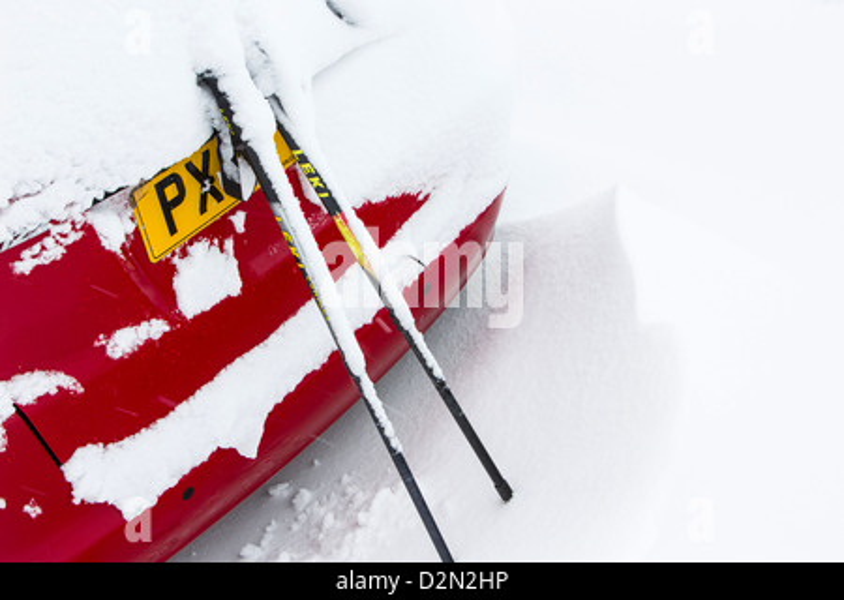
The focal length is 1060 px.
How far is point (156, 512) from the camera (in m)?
1.744
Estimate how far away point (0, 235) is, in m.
1.464
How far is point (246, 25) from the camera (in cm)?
164.6
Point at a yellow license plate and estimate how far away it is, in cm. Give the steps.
Location: (186, 199)
Opposite edges: (141, 233), (278, 134)
Size in the image = √((278 - 141)² + (233 - 134)²) = 169 px
Actual size ≈ 26.0 cm
Depth = focal length × actual size / size in the image = 1060 × 26.0 / 169 = 163.1 cm
